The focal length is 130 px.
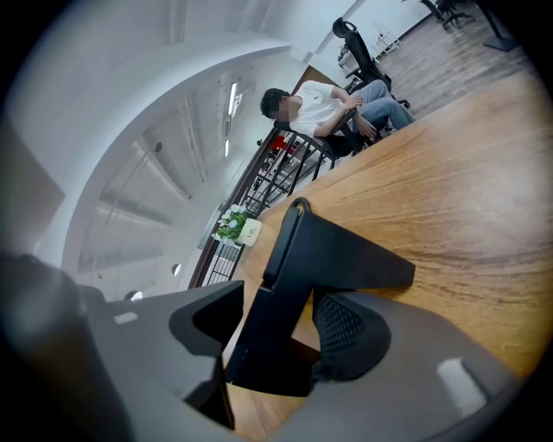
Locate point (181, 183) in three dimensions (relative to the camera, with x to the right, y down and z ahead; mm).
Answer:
(-3681, -1370, 4199)

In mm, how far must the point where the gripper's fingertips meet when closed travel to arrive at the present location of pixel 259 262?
312

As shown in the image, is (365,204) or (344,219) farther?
(344,219)

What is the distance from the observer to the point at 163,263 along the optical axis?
172.34 inches

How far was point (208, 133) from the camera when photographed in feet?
12.237

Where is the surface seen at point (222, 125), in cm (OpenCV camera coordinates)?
(-197.6, -334.2, 385.1)

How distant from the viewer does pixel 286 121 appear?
35.60 inches

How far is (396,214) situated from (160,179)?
4847 mm

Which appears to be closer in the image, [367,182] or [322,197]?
[367,182]

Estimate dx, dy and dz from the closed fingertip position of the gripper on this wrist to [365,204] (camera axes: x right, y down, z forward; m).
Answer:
(0.118, -0.073, 0.041)

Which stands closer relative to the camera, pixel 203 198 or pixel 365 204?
pixel 365 204

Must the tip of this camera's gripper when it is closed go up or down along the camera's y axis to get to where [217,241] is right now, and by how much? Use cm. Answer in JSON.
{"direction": "down", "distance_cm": 8.5}

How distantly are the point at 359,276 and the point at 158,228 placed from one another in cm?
601.4

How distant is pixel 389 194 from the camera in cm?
12.0

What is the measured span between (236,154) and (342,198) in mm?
6348

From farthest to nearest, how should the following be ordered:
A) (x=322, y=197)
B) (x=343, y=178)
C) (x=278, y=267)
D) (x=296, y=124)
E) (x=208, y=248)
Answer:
(x=296, y=124) → (x=208, y=248) → (x=322, y=197) → (x=343, y=178) → (x=278, y=267)

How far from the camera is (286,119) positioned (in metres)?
0.893

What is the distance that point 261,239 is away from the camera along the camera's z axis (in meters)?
0.509

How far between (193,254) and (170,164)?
12.411ft

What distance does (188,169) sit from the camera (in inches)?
164.75

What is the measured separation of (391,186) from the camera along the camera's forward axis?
120 mm

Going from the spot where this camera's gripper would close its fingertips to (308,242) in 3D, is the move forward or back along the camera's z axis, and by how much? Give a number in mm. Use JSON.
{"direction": "back", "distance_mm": 31}

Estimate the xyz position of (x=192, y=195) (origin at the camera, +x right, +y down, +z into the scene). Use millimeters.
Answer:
(-3869, -1083, 5226)

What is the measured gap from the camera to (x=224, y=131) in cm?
410.4

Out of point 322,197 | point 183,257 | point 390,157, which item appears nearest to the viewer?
point 390,157

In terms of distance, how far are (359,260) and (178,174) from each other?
209.88 inches

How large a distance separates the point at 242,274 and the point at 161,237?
6.028 meters
